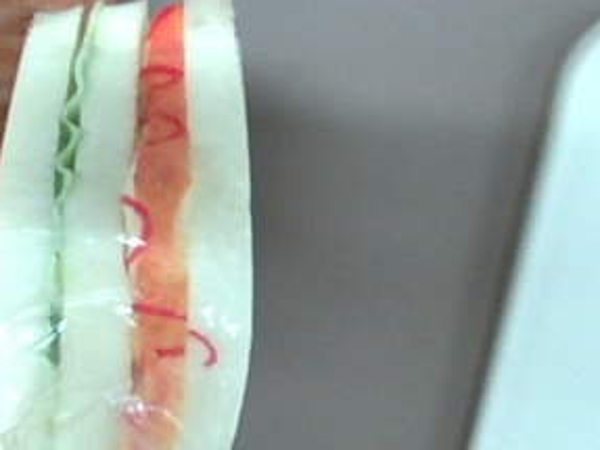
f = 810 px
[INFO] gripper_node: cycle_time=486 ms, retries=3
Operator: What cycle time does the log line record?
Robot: 486 ms
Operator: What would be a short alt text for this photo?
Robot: Close-up of a wrapped sandwich beside a pale object
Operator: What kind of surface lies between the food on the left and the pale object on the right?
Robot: a plain grey surface
Operator: depth from camera for the sandwich seen at <120, 291>
Report lengths in cm. Round it.
Robot: 14 centimeters
Operator: Estimate, in the real 3D scene, the distance from the surface at <139, 116> to the sandwich seen at <120, 291>. Report lengths in cm. Round it.
Robot: 4 centimeters
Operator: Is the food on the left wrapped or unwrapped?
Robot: It is wrapped in clear plastic film.
